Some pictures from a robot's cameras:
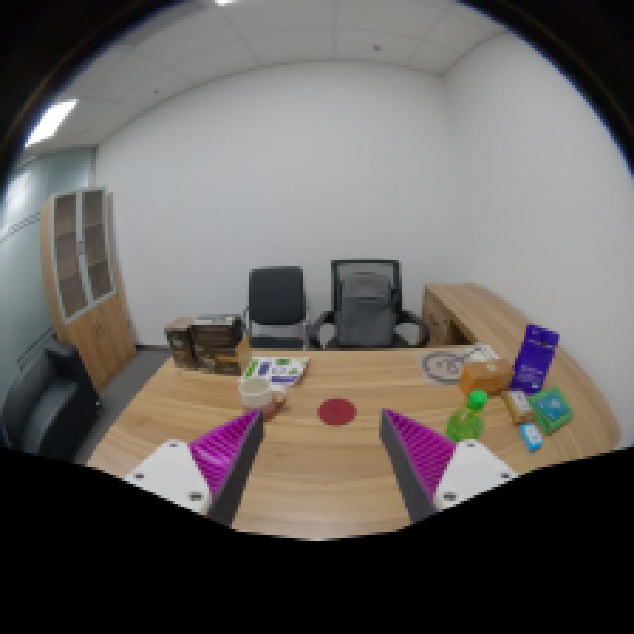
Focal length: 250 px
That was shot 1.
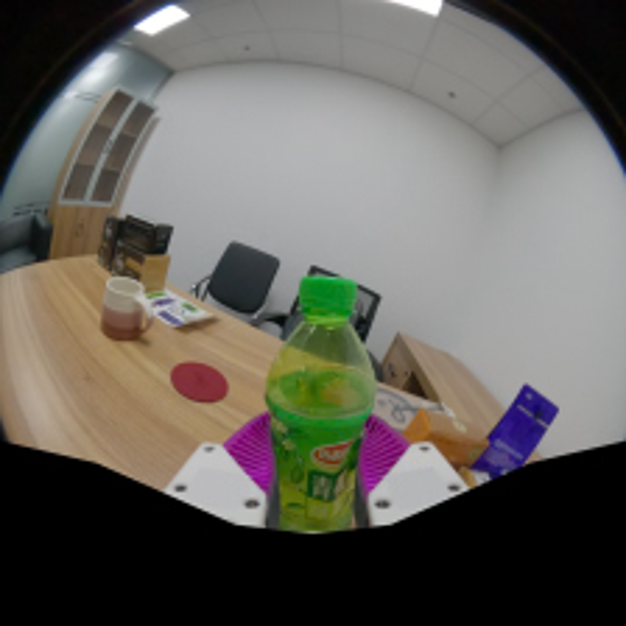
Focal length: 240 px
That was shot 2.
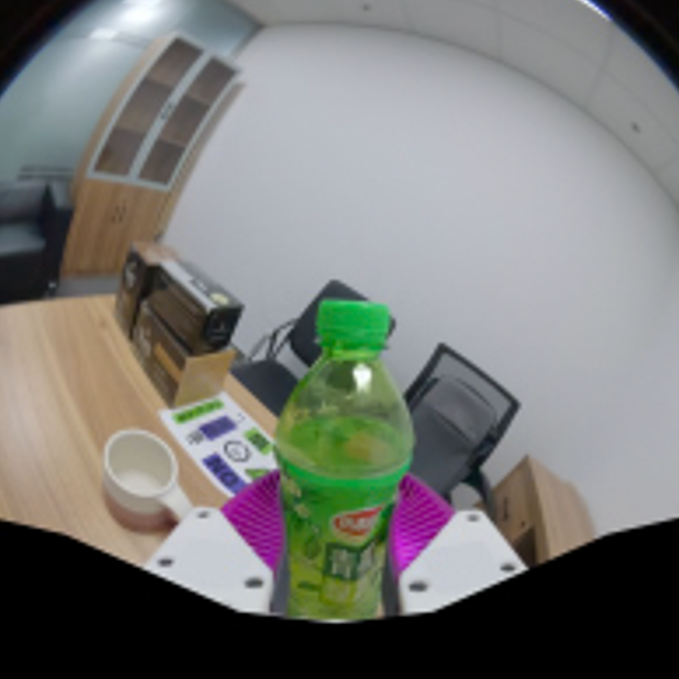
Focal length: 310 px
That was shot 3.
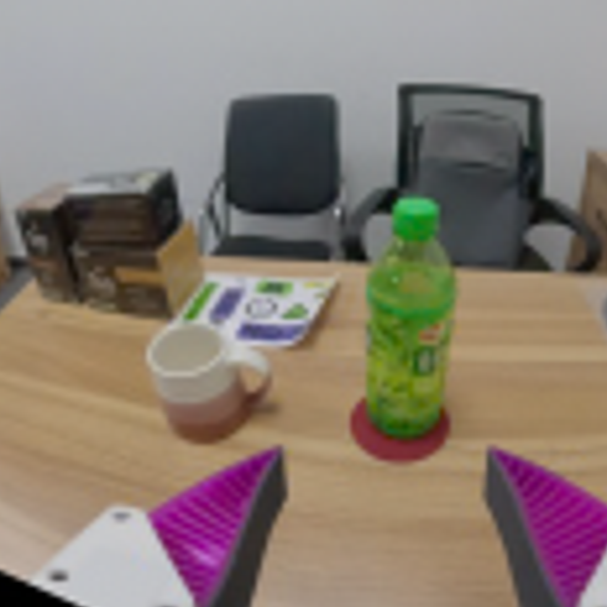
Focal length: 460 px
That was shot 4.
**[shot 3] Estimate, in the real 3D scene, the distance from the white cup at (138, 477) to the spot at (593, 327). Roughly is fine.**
Roughly 1.7m in a straight line.

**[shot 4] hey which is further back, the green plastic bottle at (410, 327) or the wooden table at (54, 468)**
Farther: the wooden table

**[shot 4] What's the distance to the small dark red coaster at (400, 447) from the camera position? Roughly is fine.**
That's 0.4m.

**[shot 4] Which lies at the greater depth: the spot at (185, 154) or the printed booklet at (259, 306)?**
It would be the spot at (185, 154).

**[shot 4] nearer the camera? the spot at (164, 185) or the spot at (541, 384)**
The spot at (541, 384) is closest.

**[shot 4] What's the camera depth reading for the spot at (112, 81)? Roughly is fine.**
1.6m from the camera.

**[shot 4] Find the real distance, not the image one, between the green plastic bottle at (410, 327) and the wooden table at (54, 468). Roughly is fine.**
I'd say 0.4m.

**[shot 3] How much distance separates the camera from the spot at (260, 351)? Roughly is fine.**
Its depth is about 1.8m.

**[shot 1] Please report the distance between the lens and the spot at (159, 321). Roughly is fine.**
Approximately 2.1m.

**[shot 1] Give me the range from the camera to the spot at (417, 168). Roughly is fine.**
The depth is 1.4m.

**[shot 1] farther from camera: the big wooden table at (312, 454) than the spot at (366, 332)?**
No

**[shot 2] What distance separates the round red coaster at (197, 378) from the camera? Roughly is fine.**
Estimated at 0.3m.

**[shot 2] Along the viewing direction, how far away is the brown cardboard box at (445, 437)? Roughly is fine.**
It's 0.3m away.

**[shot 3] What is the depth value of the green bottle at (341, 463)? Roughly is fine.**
0.1m, roughly.

